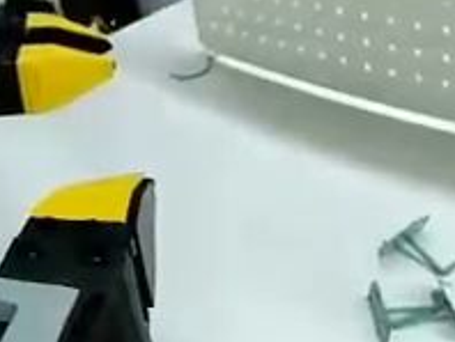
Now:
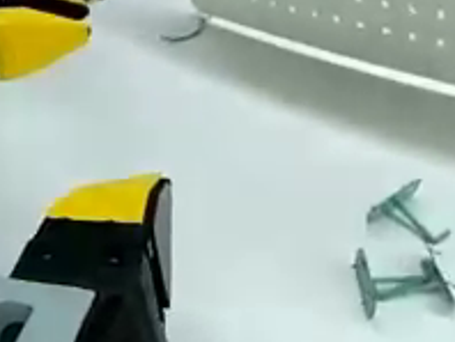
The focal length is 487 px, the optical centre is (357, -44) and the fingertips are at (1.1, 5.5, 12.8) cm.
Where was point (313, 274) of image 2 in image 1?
[325, 305]
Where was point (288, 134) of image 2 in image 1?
[296, 172]
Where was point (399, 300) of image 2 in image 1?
[410, 328]
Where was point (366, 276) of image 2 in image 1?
[380, 307]
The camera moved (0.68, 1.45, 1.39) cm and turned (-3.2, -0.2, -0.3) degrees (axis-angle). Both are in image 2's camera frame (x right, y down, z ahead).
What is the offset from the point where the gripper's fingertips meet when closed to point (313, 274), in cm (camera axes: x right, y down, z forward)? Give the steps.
In image 1: (325, 305)
Lens distortion: too large to triangulate
Estimated depth ≈ 23.9 cm
Right of the camera ≈ -2.5 cm
Down from the camera ≈ 18.5 cm
Offset = (right, down, depth) − fingertips = (-2.5, 18.5, 23.9) − (1.1, 5.5, 12.8) = (-3.6, 13.0, 11.1) cm
Would the fingertips close on that exact spot? no
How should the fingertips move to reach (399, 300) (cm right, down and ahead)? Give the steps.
In image 1: (410, 328)
Lens distortion: too large to triangulate
Estimated depth ≈ 21.9 cm
Right of the camera ≈ 2.3 cm
Down from the camera ≈ 19.0 cm
Offset = (right, down, depth) − fingertips = (2.3, 19.0, 21.9) − (1.1, 5.5, 12.8) = (1.2, 13.5, 9.1) cm
Would the fingertips close on that exact spot? no
